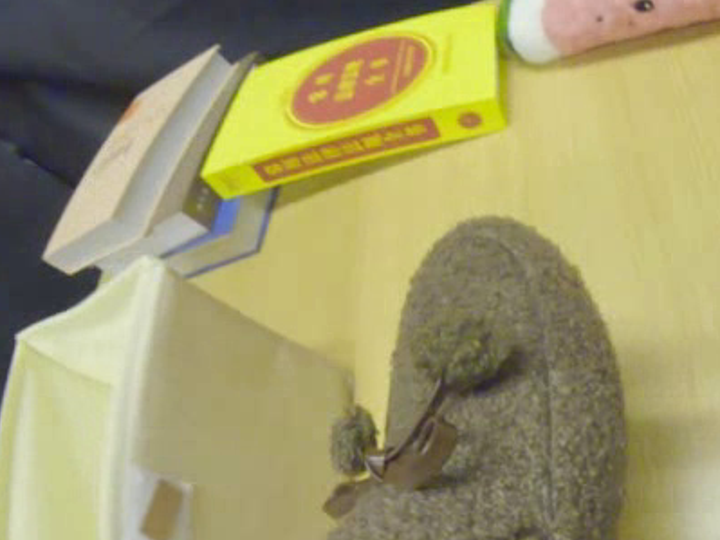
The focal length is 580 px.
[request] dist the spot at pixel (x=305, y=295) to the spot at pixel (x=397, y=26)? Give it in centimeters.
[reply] Roughly 31.2 centimeters.
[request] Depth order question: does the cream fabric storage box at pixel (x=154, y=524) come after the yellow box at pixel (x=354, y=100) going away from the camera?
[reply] No
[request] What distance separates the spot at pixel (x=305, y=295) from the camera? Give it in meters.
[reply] Looks like 0.441 meters.
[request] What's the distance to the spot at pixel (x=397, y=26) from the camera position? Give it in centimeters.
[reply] Somewhere near 53.3 centimeters.
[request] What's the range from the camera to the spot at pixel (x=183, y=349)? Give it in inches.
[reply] Depth: 10.8 inches.
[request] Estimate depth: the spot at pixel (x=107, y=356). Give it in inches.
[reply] Estimated at 14.5 inches.
